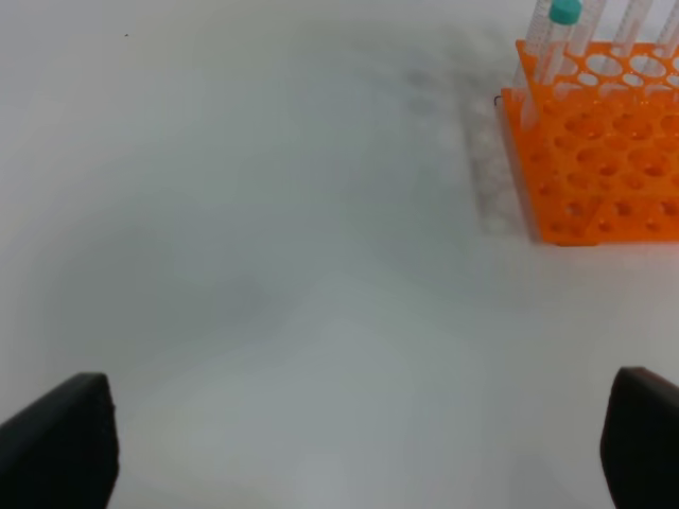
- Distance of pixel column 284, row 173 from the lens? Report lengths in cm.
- 49.7 cm.
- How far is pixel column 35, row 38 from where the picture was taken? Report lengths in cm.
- 57.8 cm.
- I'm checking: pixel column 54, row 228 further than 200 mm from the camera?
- Yes.
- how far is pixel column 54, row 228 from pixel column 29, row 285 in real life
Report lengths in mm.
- 48 mm.
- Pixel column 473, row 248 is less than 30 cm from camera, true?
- No.
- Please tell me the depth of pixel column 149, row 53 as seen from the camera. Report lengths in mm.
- 574 mm.
